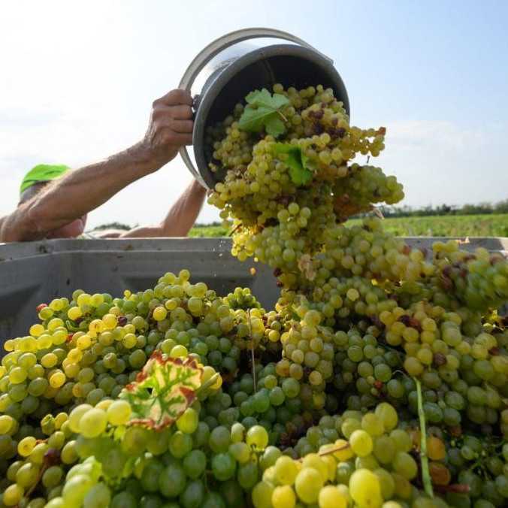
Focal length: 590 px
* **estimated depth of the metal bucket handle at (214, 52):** 108.7cm
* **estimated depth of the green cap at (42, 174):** 197.8cm
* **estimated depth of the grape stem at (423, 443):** 62.4cm
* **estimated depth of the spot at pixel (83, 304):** 80.5cm
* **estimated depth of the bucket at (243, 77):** 100.6cm
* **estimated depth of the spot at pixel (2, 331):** 101.1cm
